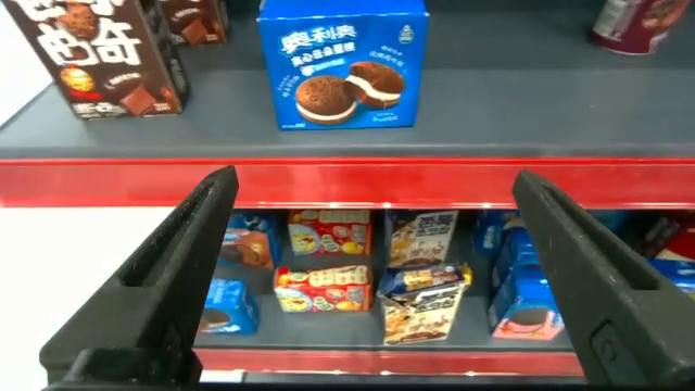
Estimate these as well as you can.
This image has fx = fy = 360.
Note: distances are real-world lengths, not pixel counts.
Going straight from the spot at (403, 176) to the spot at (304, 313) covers 0.384 metres.
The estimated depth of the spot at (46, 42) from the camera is 0.244 metres.
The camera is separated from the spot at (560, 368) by 0.541 metres.
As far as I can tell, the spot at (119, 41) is 0.248 metres from the camera.
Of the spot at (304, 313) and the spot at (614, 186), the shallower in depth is the spot at (614, 186).
